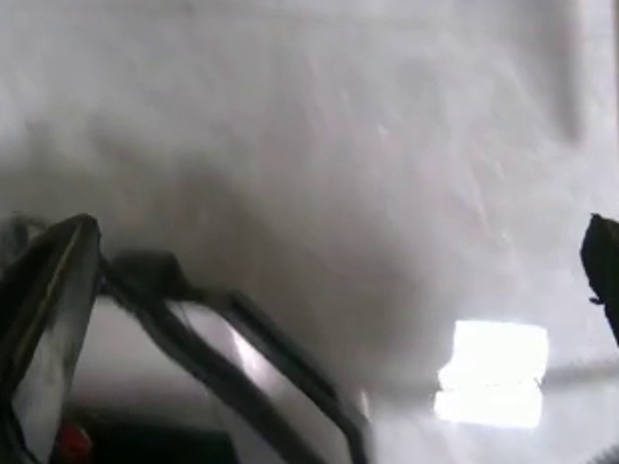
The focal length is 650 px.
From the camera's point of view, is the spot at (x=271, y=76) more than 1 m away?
No.

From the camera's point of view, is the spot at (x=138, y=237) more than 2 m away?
No.

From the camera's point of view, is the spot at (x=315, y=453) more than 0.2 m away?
Yes.

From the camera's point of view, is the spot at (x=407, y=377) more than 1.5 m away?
No.

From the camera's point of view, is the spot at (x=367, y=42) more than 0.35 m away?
Yes.

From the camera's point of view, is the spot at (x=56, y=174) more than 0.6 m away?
Yes.

